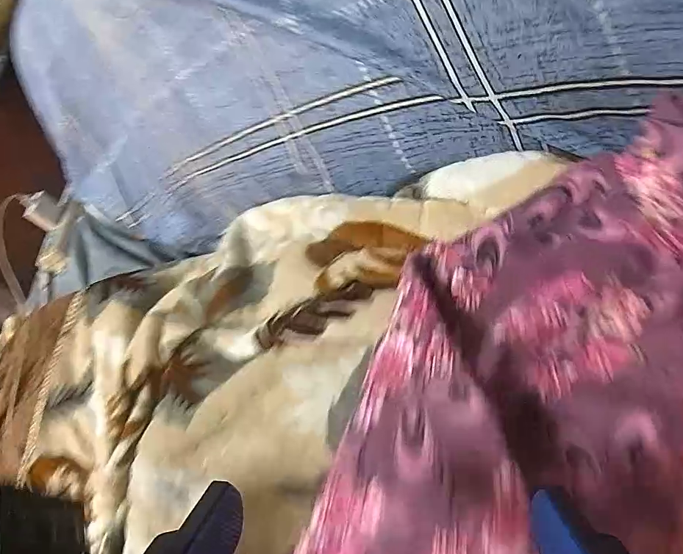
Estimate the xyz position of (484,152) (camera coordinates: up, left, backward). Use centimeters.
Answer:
(7.0, -7.5, -23.1)

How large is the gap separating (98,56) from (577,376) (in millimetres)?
466

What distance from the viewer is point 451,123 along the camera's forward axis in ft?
0.76

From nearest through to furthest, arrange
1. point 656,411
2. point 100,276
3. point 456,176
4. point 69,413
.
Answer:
point 656,411 < point 456,176 < point 69,413 < point 100,276

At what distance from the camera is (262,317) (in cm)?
31.3

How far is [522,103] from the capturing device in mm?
200

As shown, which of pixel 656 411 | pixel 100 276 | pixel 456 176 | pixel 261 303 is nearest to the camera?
pixel 656 411

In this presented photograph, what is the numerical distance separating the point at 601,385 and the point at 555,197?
0.08 meters

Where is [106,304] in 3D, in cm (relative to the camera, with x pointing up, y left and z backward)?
(-2.0, 26.4, -46.1)

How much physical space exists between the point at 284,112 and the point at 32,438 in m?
0.46

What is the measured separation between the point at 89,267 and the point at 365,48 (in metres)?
0.46

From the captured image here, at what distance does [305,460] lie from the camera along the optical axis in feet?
0.76

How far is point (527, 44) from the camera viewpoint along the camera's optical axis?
178 millimetres

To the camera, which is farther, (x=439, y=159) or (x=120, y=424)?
(x=120, y=424)

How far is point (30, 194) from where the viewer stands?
57.9 cm

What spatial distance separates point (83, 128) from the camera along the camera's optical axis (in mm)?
457

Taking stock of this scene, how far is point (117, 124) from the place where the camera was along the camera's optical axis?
41.3cm

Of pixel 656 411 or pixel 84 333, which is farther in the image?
pixel 84 333

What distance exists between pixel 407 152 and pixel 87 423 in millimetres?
405

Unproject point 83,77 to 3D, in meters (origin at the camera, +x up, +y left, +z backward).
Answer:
(0.227, 0.275, -0.395)

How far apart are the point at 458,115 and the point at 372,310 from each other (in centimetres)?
11.9

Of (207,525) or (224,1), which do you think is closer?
(207,525)

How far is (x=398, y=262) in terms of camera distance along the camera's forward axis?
257mm
